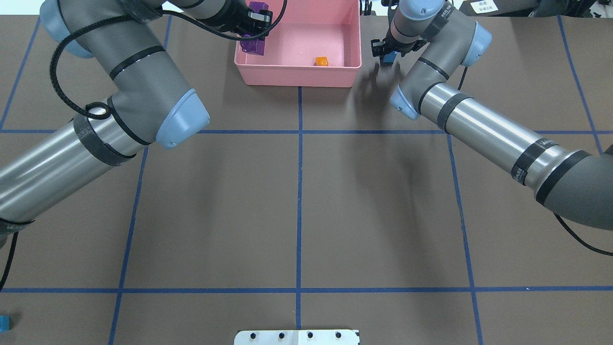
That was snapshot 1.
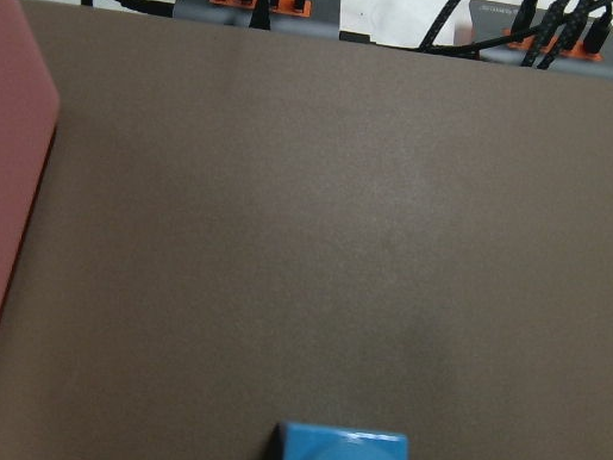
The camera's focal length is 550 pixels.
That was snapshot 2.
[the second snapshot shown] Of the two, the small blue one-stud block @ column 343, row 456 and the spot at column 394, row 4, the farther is the spot at column 394, row 4.
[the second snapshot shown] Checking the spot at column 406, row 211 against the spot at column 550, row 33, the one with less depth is the spot at column 406, row 211.
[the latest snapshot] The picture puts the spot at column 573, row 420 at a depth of 18 cm.
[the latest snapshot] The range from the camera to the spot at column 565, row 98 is 22 cm.
